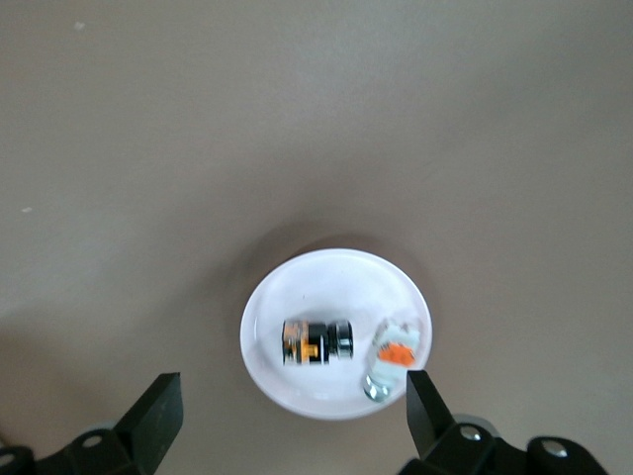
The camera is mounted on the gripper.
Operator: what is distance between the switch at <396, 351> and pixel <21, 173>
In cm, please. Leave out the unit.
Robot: 37.8
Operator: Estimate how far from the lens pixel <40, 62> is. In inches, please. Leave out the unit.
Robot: 12.3
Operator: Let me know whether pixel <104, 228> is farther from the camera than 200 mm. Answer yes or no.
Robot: yes
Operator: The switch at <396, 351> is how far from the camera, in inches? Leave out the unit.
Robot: 14.3
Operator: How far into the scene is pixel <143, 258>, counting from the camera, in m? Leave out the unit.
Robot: 0.363
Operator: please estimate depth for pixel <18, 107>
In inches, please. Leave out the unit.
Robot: 12.7
